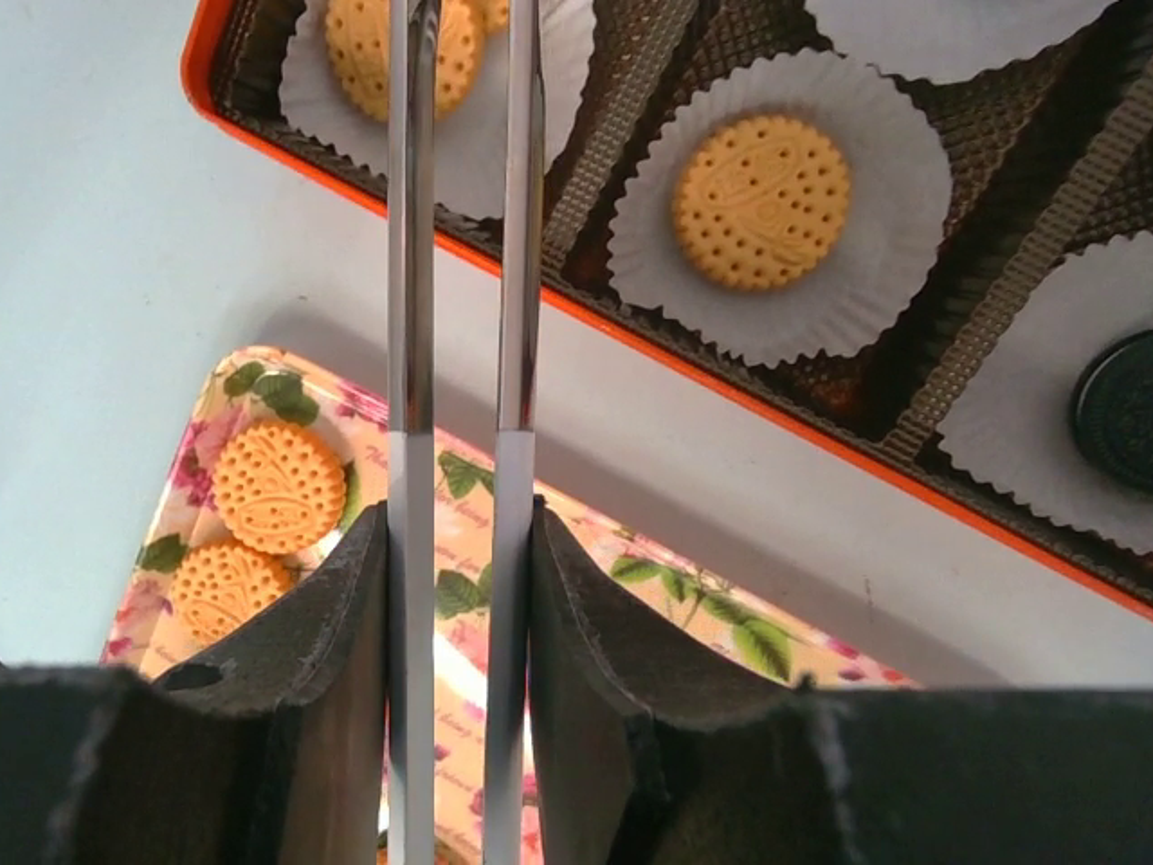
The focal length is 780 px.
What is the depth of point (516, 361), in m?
0.122
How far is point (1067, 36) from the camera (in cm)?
19.5
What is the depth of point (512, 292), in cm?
12.3
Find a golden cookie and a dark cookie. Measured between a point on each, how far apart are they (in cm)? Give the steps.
Golden cookie: pixel (762, 190), depth ≈ 21.7 cm
Dark cookie: pixel (1150, 391), depth ≈ 20.9 cm
Difference across the image ≈ 11.7 cm
Depth difference = 21.7 - 20.9 = 0.8 cm
Straight-line distance = √(difference across the image² + depth difference²) = √(11.7² + 0.8²) = 11.7 cm
